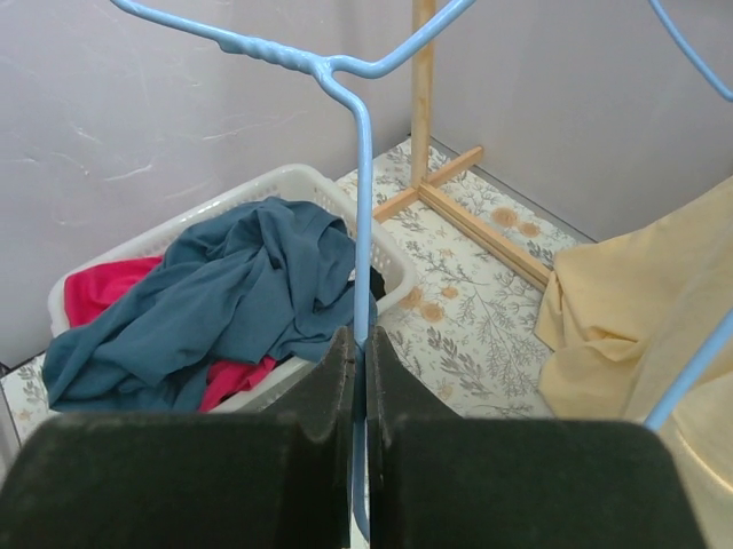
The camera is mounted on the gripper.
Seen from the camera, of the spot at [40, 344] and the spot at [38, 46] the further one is the spot at [40, 344].
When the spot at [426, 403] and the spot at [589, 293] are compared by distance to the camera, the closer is the spot at [426, 403].
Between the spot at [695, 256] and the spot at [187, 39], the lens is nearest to the spot at [695, 256].
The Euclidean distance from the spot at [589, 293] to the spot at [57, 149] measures 60.9cm.
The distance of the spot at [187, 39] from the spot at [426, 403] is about 54.9cm.
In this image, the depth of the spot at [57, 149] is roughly 48.3cm.
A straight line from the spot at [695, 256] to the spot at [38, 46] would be 65.7cm long.
